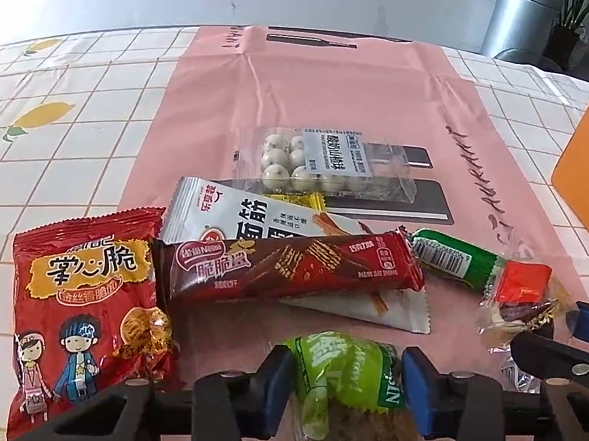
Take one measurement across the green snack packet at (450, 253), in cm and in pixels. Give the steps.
Actual size ≈ 2.0 cm
Opposite edges: (442, 273), (458, 239)
Size in pixels = √((458 - 442)² + (273 - 239)²) = 38 px
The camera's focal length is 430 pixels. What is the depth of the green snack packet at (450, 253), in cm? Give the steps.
Depth = focal length × actual size / size in pixels = 430 × 2.0 / 38 = 22.6 cm
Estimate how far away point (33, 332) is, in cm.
14.3
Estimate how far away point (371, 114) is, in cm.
34.0
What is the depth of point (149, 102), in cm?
30.6
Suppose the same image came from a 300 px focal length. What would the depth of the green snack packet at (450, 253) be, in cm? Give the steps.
Depth = focal length × actual size / size in pixels = 300 × 2.0 / 38 = 15.8 cm
